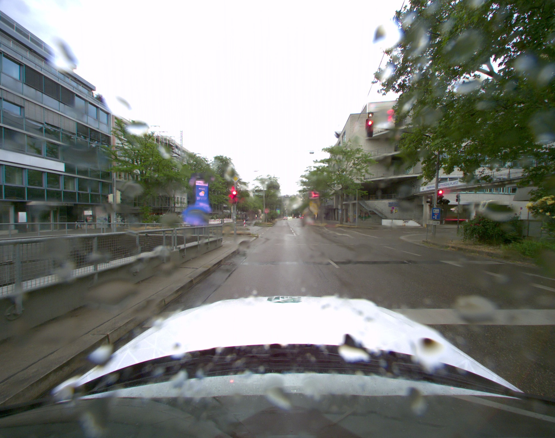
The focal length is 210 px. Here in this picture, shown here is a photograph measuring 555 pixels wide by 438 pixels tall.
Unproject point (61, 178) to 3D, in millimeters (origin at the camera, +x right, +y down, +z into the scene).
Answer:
(-23300, -4115, 22034)

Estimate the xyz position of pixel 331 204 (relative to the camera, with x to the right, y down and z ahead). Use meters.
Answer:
(16.23, -4.20, 67.57)

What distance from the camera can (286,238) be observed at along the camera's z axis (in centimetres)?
1578

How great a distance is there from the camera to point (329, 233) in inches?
807

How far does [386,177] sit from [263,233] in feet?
92.3

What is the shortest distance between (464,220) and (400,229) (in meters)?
17.4

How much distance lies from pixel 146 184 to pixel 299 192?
2715 centimetres

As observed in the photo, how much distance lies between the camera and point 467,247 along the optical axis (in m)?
9.25

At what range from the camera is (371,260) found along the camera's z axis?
7.55m

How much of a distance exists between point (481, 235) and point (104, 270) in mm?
14194

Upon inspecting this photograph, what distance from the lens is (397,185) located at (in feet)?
146

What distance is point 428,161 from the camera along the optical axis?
1329cm

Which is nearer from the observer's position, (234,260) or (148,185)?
(234,260)

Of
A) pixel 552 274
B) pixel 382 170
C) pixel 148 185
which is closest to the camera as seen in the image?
pixel 552 274

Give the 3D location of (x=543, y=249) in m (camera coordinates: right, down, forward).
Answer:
(8.41, 1.02, 6.67)

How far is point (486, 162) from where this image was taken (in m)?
14.0

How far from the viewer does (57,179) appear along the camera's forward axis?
25.4 m

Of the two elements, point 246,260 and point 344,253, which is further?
point 344,253

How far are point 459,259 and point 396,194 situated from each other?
113 ft

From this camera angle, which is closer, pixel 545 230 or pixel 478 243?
pixel 545 230

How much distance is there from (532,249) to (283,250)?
351 inches

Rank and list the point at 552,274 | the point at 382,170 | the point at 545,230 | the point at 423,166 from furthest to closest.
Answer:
the point at 382,170, the point at 423,166, the point at 545,230, the point at 552,274

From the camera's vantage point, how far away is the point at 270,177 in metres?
46.7
